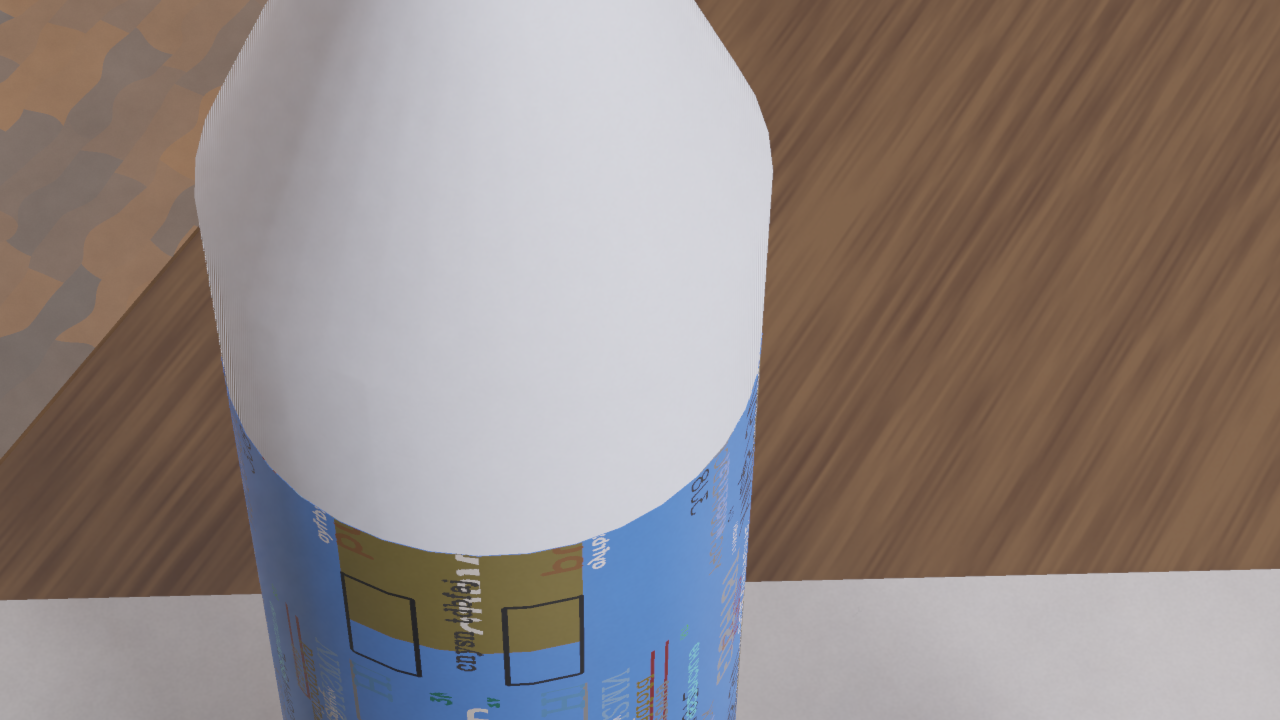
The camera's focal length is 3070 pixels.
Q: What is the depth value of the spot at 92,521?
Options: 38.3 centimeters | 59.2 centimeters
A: 59.2 centimeters
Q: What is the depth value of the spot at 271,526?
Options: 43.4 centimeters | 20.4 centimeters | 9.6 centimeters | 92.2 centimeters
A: 43.4 centimeters
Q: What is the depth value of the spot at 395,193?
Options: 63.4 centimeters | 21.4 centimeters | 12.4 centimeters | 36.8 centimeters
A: 36.8 centimeters
